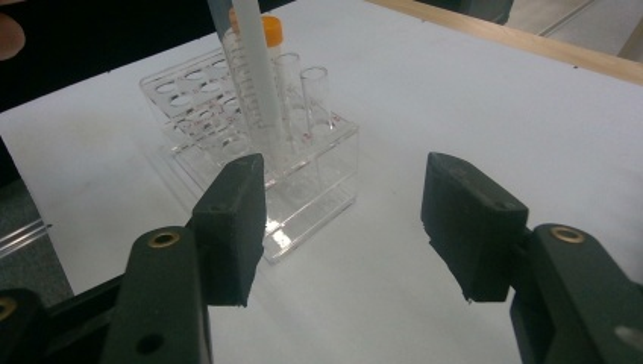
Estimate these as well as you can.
Camera distance of pixel (358,61)? Round it. Spell it out.
forty centimetres

If you stretched a string from pixel (88,81) straight to pixel (584,307), how long would it be? Round it. Spell it out.
forty-nine centimetres

For pixel (88,81) and pixel (590,311), which is farther from the camera?
pixel (88,81)

